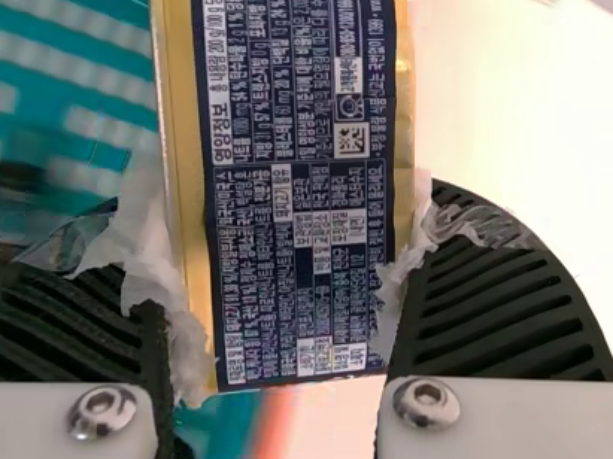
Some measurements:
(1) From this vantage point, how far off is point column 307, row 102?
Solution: roughly 10.3 centimeters
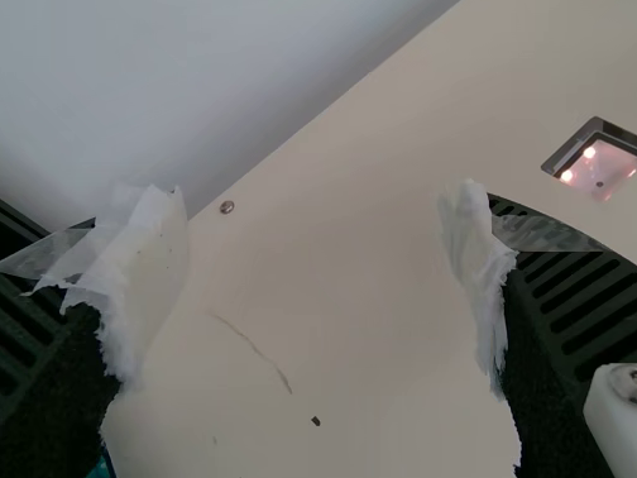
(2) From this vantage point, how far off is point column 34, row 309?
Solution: roughly 9.1 centimeters
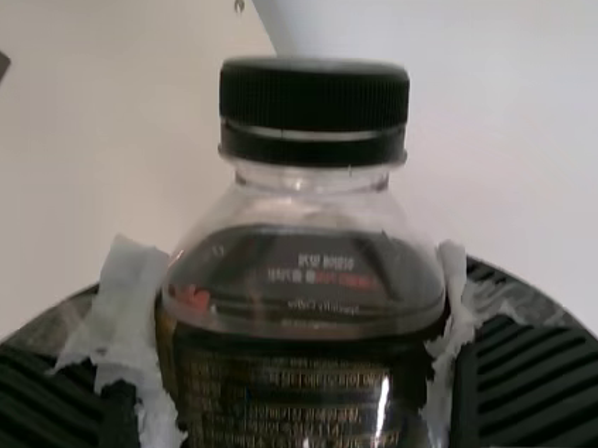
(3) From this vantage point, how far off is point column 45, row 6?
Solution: roughly 34.7 centimeters
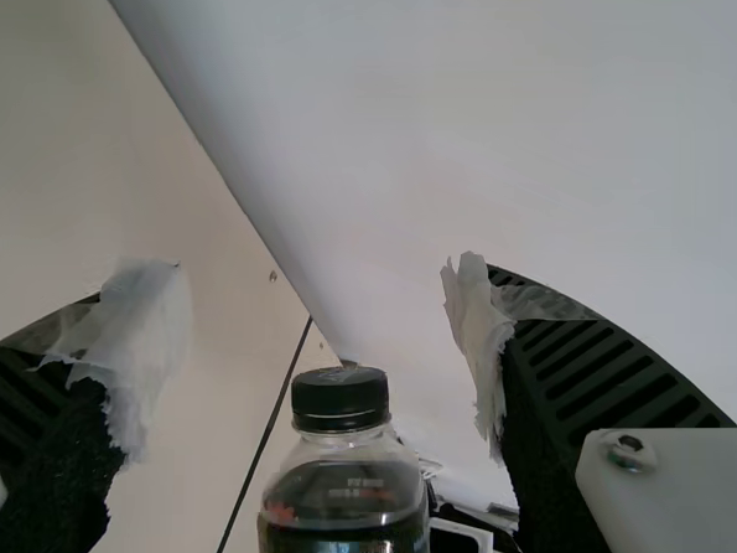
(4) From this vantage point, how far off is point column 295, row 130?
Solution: roughly 47.6 centimeters
